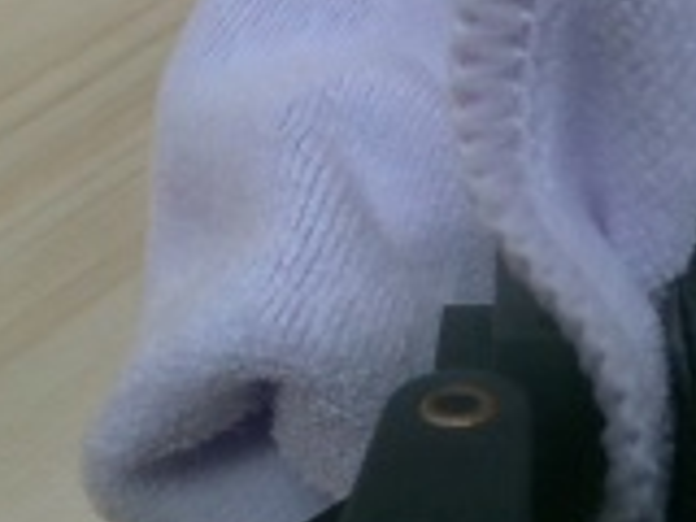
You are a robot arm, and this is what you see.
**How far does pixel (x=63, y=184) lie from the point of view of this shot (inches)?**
6.1 inches

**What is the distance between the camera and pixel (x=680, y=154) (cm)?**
8.6 centimetres

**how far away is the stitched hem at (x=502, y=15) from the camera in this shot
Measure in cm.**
8.3 centimetres

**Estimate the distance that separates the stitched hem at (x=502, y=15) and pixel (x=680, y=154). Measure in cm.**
2.2 centimetres

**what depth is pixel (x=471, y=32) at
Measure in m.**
0.084 metres

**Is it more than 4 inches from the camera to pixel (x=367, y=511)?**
no

